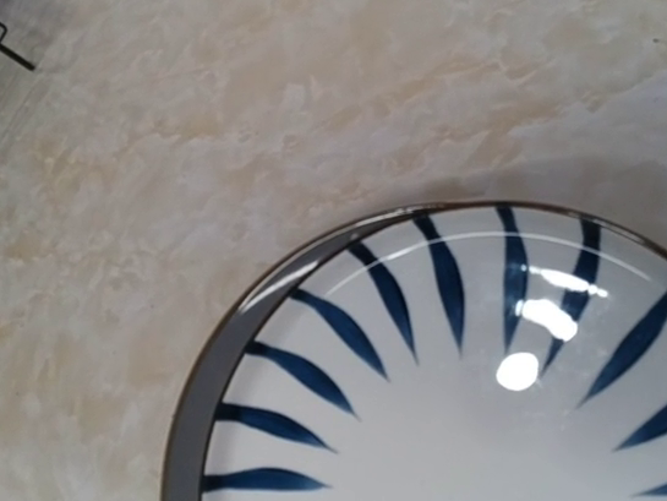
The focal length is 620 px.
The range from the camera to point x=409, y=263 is 8.7 inches.
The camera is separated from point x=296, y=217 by 11.0 inches.
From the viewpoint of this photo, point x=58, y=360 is 12.6 inches away.
